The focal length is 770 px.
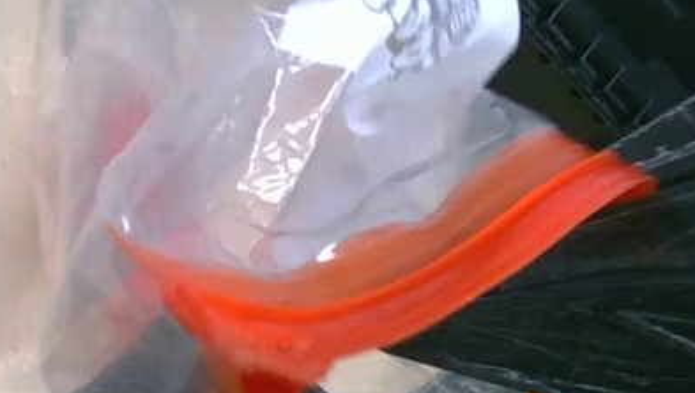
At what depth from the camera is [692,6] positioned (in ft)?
1.13

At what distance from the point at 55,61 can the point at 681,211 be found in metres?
0.27

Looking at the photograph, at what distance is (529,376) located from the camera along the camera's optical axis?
11.8cm

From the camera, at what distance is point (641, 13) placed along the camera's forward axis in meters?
0.35

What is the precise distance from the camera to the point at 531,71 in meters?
0.40

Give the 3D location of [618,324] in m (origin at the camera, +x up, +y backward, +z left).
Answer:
(-0.017, -0.107, -0.036)

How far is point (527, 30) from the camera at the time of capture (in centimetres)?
35.8

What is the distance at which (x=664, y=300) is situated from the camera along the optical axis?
100 mm

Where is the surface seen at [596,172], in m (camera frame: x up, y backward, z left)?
(0.003, -0.097, -0.030)

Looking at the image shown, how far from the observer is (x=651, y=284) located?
3.85 inches

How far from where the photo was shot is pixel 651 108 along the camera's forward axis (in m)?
0.41

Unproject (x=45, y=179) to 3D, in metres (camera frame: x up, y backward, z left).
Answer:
(0.007, -0.301, 0.124)

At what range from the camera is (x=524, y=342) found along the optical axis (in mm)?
114
